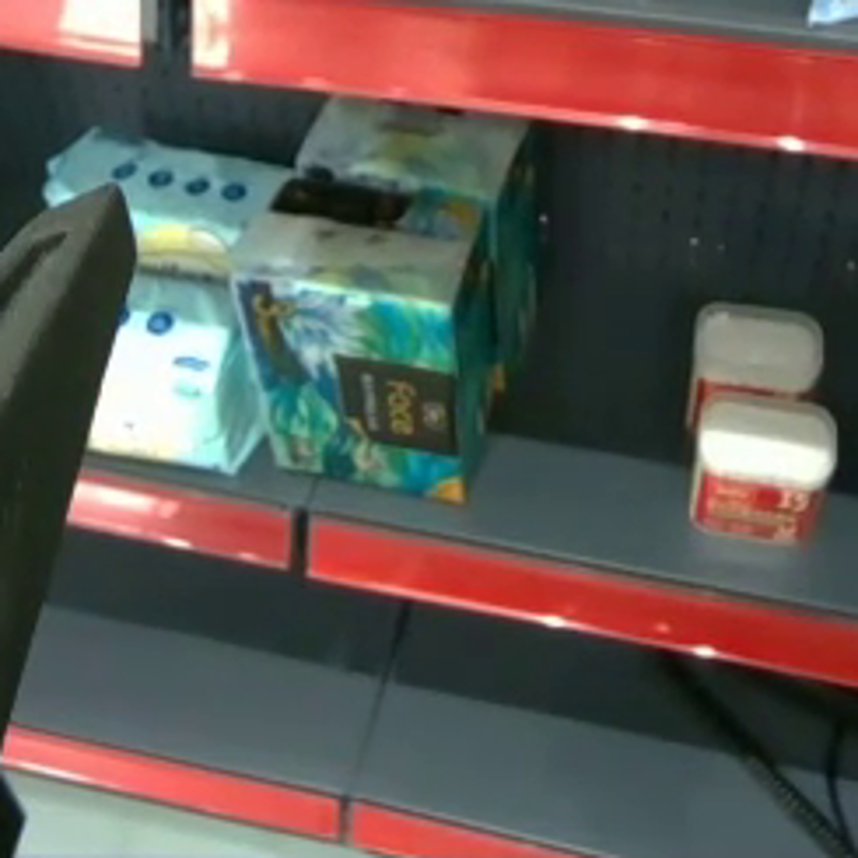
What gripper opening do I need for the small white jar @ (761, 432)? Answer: 77 mm.
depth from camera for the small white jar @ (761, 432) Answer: 692 mm.
